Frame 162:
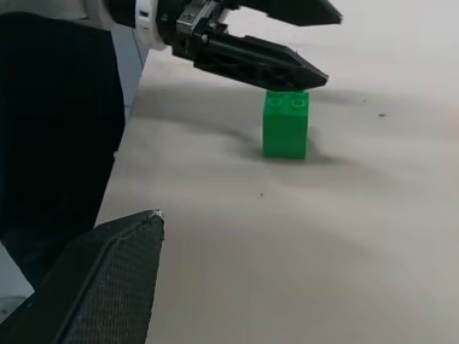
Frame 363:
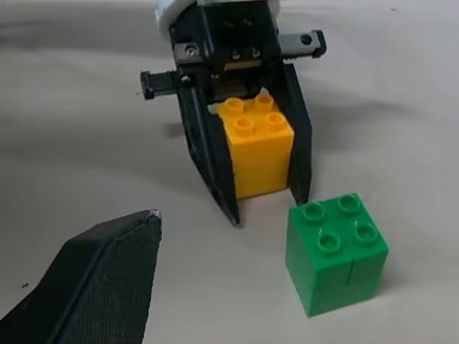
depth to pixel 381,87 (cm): 30.0
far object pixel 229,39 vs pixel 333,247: pixel 229,39
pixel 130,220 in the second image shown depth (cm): 9.3
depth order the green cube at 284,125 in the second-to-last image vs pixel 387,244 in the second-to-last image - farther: green cube at 284,125 in the second-to-last image
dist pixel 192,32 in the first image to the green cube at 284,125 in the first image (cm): 8.3
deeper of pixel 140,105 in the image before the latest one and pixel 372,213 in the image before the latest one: pixel 140,105 in the image before the latest one
